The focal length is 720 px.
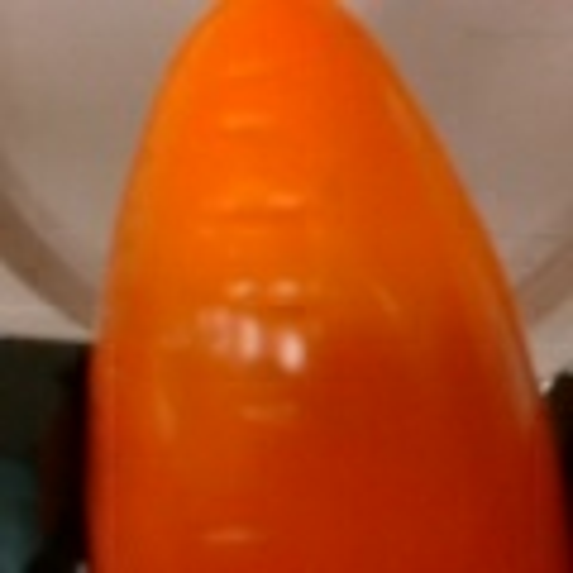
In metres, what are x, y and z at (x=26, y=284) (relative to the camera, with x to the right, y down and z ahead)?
(-0.047, -0.004, 0.120)

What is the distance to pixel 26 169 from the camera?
0.391ft

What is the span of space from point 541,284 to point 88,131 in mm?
76

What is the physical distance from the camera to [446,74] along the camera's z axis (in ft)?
0.37

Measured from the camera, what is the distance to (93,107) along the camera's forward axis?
0.11 meters

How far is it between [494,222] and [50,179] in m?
0.07

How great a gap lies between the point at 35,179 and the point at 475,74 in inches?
2.87

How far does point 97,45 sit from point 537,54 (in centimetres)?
6.6

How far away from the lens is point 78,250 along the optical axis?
0.12 m

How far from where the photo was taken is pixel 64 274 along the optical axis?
12.3 cm

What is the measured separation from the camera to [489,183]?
0.383 ft

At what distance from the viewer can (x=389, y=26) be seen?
0.369 feet

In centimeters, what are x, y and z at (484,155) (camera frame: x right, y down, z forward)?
(2.8, -2.4, 11.6)

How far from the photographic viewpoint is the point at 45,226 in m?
0.12

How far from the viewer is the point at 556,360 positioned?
11.3cm

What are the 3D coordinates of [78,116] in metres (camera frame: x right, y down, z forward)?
(-0.037, -0.030, 0.114)

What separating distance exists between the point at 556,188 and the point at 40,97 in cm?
8.2
